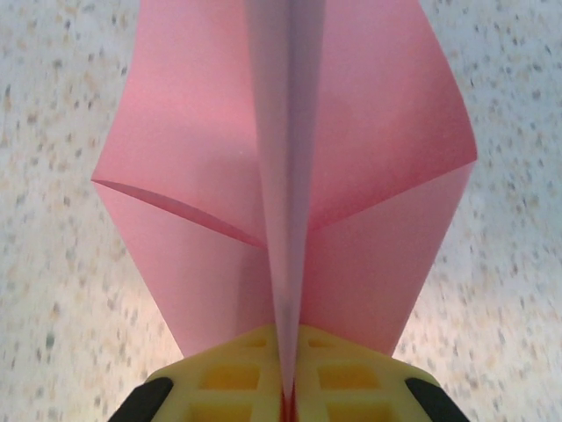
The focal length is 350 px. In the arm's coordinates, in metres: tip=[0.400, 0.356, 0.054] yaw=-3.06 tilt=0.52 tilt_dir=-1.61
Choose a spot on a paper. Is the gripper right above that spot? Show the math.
Paper: pixel (209, 204)
Spot straight below the gripper: (279, 308)
Offset right in the picture: about -0.021 m
Offset up in the picture: about 0.038 m
Picture right, in the arm's axes = (cos(yaw), sin(yaw)) = (cos(-3.06), sin(-3.06)) = (-0.997, -0.082)
Picture up, in the arm's axes = (-sin(yaw), cos(yaw)) = (0.082, -0.997)
Move = offset right * picture right + offset up * picture up = -0.021 * (-0.997, -0.082) + 0.038 * (0.082, -0.997) = (0.024, -0.036) m
Goal = tip + move = (0.400, 0.356) + (0.024, -0.036) = (0.424, 0.320) m
Distance to move = sqrt(0.024^2 + (-0.036)^2) = 0.043 m
Lined up (within 0.02 m)? 0.043 >= 0.02, so no
